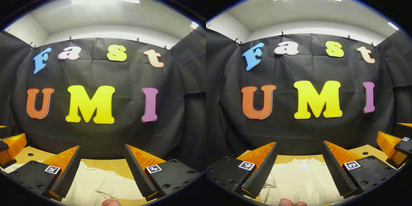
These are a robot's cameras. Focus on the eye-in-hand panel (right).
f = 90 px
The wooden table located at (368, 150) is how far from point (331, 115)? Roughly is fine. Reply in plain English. Approximately 49 cm.
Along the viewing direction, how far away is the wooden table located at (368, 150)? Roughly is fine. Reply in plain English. Around 53 cm.
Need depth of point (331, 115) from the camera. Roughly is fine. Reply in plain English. It's 61 cm away.
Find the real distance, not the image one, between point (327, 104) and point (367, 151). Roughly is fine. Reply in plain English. approx 56 cm
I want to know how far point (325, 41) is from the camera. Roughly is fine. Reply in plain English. 68 cm from the camera.
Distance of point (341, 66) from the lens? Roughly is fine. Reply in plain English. That's 66 cm.
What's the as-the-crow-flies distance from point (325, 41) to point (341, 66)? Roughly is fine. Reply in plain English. Best guess: 34 cm.
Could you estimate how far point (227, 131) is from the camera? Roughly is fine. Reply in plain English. Roughly 53 cm from the viewpoint.
